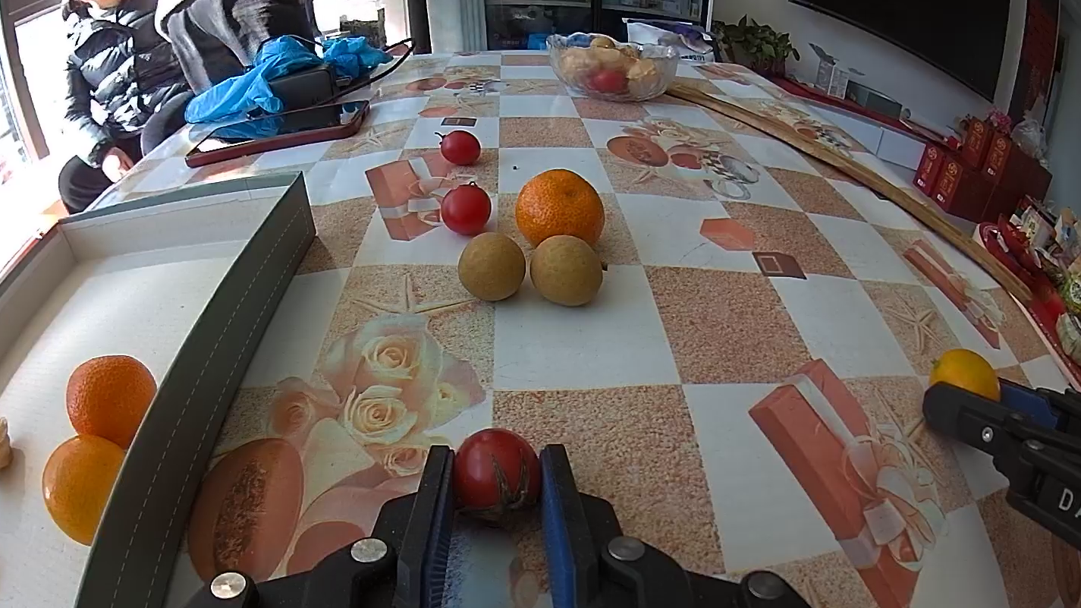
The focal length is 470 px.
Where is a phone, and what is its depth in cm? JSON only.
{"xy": [318, 123], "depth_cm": 32.6}
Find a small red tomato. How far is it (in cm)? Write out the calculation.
Position in the image: (495, 472)
Endpoints: (496, 428), (496, 515)
Size in pixels = 515 − 428 = 87 px
Physical size ≈ 2.1 cm
Distance from the camera = focal length × physical size ÷ size in pixels = 470 × 2.1 ÷ 87 = 11.3 cm
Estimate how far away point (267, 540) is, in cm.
11.1
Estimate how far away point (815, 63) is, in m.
1.539
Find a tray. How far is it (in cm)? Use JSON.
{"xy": [174, 281], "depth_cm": 19.4}
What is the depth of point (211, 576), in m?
0.102
